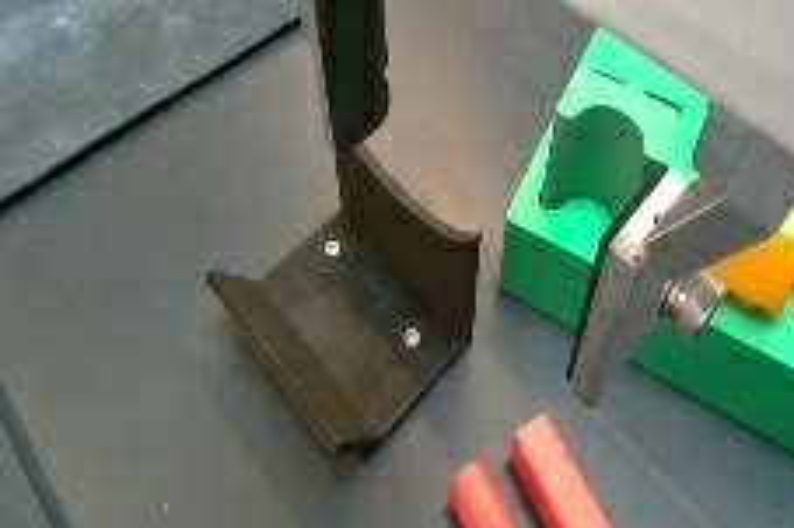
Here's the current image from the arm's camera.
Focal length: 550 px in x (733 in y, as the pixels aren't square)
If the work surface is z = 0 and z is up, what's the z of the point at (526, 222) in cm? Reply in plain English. Its height is 4.9 centimetres.
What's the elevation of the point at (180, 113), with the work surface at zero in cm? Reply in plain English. Its height is 0.0 centimetres.
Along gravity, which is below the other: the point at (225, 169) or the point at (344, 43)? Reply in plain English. The point at (225, 169) is lower.
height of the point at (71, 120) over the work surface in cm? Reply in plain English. It's 1.9 centimetres up.
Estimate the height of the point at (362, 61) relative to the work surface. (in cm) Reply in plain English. It's 18.8 centimetres up.
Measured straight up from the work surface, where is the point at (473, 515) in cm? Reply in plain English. Its height is 2.1 centimetres.
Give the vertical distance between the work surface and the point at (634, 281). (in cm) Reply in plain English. Its height is 19.6 centimetres.
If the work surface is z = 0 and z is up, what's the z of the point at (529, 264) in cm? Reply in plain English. Its height is 2.9 centimetres.
